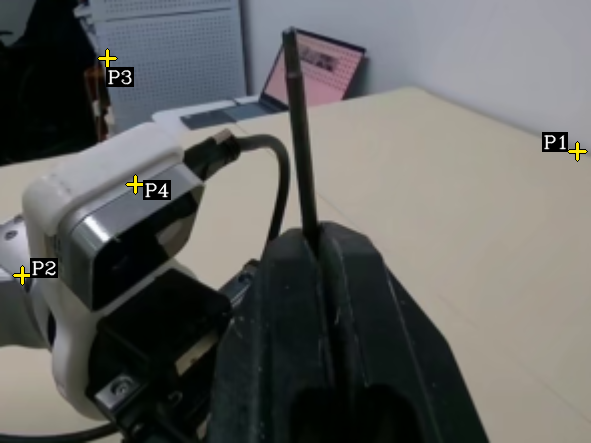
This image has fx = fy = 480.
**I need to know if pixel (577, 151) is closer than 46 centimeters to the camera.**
No.

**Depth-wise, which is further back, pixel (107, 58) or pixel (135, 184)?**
Pixel (107, 58) is more distant.

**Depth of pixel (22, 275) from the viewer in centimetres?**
Around 20.1 centimeters.

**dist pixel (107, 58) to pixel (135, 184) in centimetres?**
Straight line: 127.0 centimeters.

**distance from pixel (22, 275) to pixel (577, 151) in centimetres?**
Around 66.9 centimeters, point to point.

